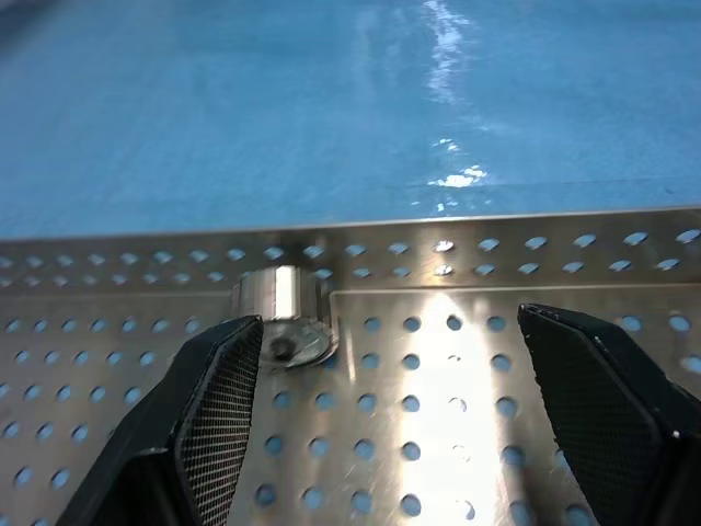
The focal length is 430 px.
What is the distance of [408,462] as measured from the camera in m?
0.14

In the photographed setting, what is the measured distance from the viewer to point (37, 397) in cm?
16.8

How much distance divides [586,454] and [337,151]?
0.18 meters

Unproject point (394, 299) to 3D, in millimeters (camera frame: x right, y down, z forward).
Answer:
(18, 14, 173)

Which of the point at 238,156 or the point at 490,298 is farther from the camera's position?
the point at 238,156

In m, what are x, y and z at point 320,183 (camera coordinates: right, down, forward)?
(-0.015, -0.040, 0.213)

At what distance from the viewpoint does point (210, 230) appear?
0.519ft

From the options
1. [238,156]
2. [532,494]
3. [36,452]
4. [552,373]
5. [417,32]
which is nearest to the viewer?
[552,373]

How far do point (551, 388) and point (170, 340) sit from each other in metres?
0.14

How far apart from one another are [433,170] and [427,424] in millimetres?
119

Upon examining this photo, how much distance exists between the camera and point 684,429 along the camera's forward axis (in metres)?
0.06

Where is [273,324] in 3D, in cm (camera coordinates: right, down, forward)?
(-2.5, 2.0, 14.3)

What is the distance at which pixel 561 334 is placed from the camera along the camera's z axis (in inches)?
3.34

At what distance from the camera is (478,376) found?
0.493 ft

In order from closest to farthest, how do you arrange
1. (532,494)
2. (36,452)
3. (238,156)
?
1. (532,494)
2. (36,452)
3. (238,156)

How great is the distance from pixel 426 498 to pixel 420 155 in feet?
0.50

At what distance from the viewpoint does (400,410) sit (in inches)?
5.80

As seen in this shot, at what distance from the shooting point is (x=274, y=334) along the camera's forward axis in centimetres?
14.6

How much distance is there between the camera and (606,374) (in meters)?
0.07

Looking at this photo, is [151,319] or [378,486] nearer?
[378,486]

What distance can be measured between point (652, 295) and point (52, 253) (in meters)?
0.24

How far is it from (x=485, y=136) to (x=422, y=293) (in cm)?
9.9
